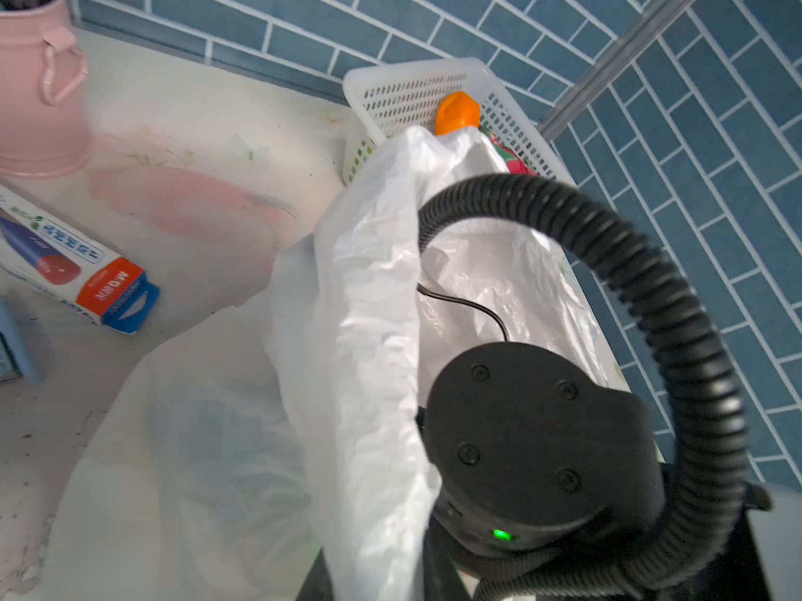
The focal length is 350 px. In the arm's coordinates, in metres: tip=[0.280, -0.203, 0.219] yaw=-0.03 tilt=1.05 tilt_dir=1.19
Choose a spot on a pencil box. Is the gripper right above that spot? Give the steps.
Pencil box: pixel (41, 254)
Where the gripper would land: (231, 536)
Gap right in the image ≈ -0.161 m
Gap up in the image ≈ 0.165 m
Image right, in the arm's axes = (cos(yaw), sin(yaw)) = (cos(-0.03), sin(-0.03)) = (1.000, -0.030)
Image up, in the arm's axes = (-sin(yaw), cos(yaw)) = (0.030, 1.000)
Move = gap right * image right + gap up * image up = -0.161 * (1.000, -0.030) + 0.165 * (0.030, 1.000) = (-0.156, 0.170) m
New position = tip + move = (0.280, -0.203) + (-0.156, 0.170) = (0.124, -0.033) m
Length of the move = sqrt((-0.156)^2 + 0.170^2) = 0.231 m
Lined up (within 0.02 m)? 0.231 >= 0.02, so no
